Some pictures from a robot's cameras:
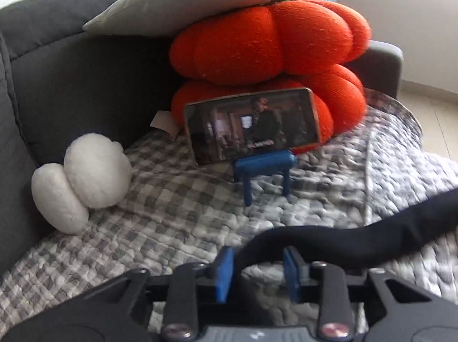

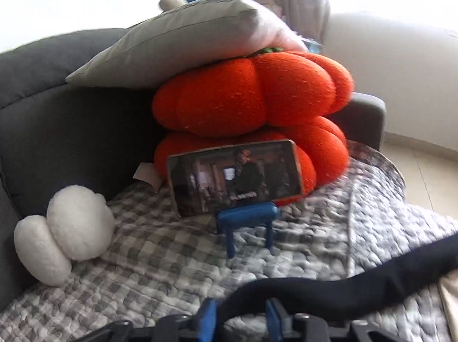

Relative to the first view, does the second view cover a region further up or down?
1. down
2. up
2.
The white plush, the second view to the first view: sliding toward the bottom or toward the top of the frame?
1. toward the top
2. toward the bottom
1.
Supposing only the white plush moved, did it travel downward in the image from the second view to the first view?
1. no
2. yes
1.
